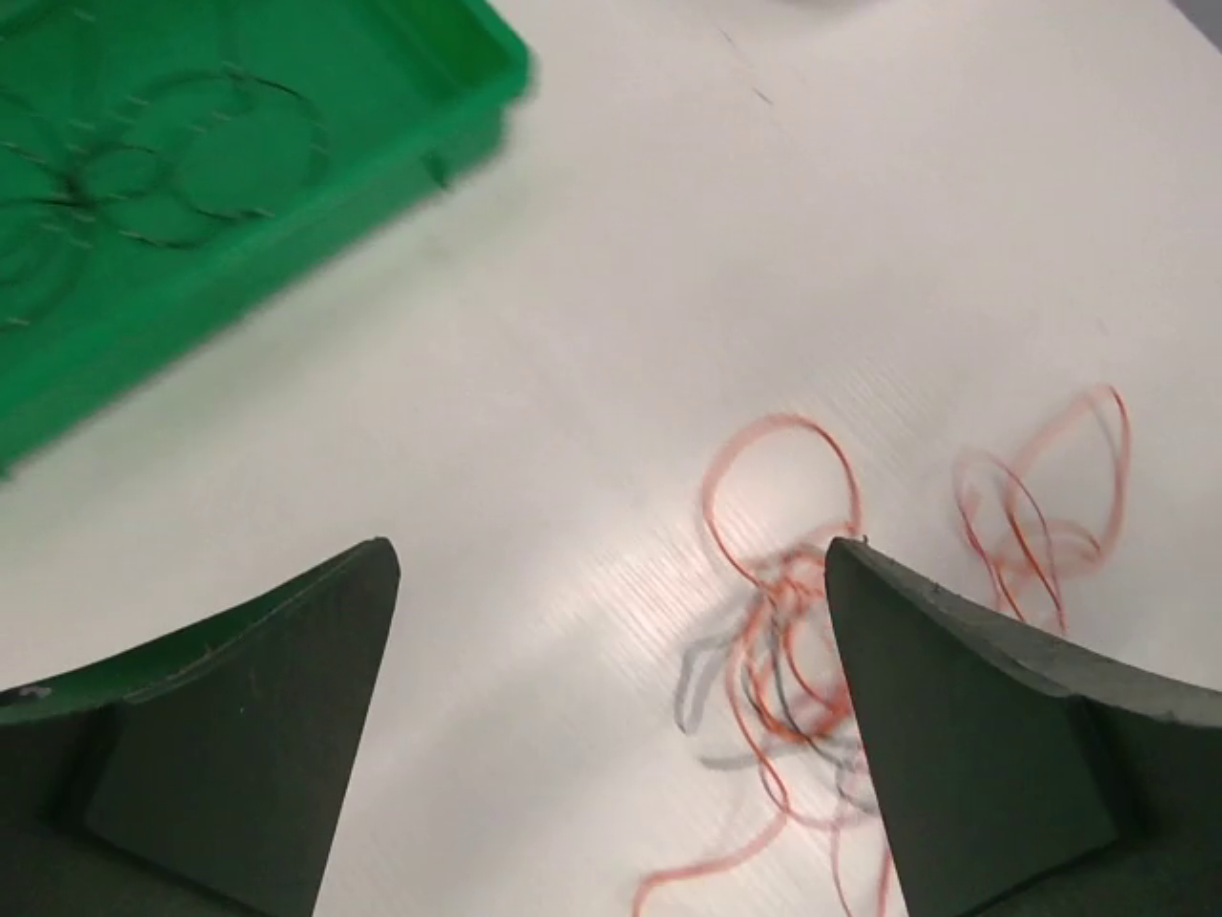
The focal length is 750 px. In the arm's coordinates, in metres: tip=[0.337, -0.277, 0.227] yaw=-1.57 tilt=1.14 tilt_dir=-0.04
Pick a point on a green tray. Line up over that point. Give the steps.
Green tray: pixel (197, 148)
Spot straight below the gripper: (540, 627)
Offset right in the picture: about -0.186 m
Offset up in the picture: about 0.249 m
Picture right, in the arm's axes = (cos(yaw), sin(yaw)) = (cos(-1.57), sin(-1.57)) = (0.001, -1.000)
Picture up, in the arm's axes = (-sin(yaw), cos(yaw)) = (1.000, 0.001)
Move = offset right * picture right + offset up * picture up = -0.186 * (0.001, -1.000) + 0.249 * (1.000, 0.001) = (0.249, 0.186) m
New position = tip + move = (0.337, -0.277) + (0.249, 0.186) = (0.586, -0.091) m
Distance to move = sqrt(0.249^2 + 0.186^2) = 0.311 m
Already lined up (within 0.02 m)? 0.311 >= 0.02, so no
